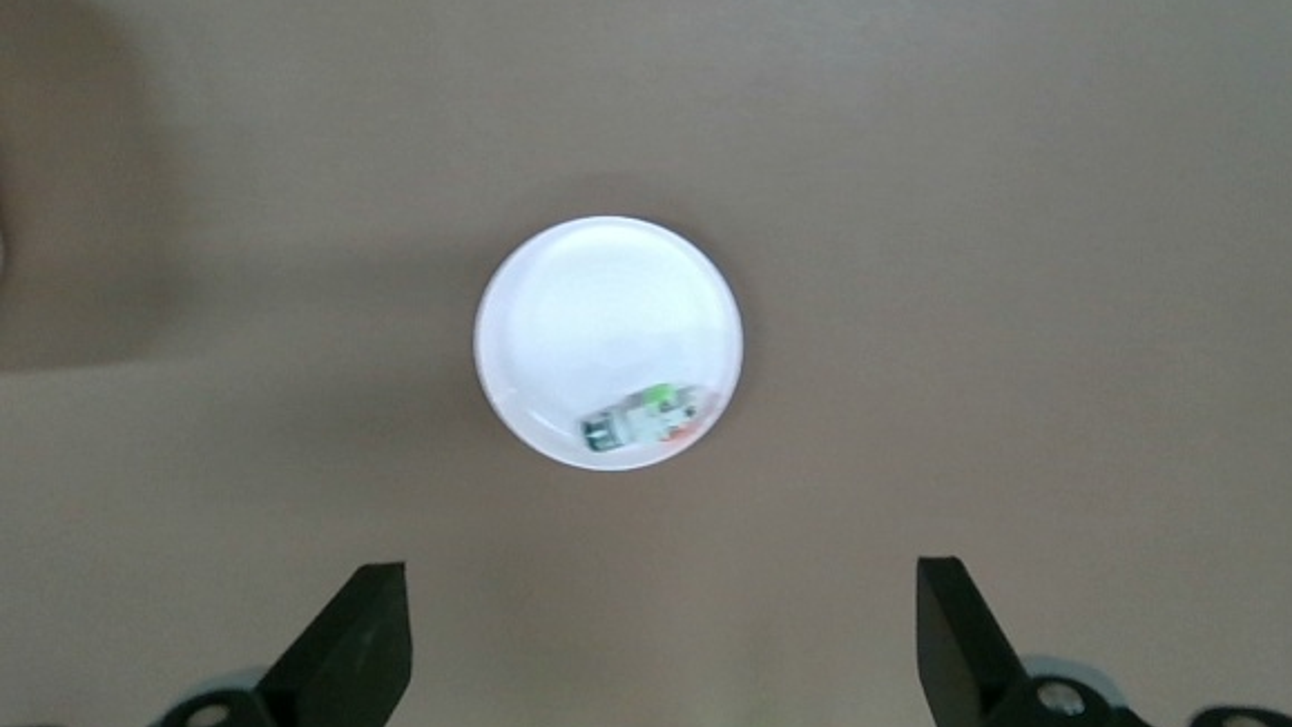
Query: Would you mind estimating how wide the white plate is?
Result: about 0.188 m
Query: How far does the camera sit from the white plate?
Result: about 0.618 m
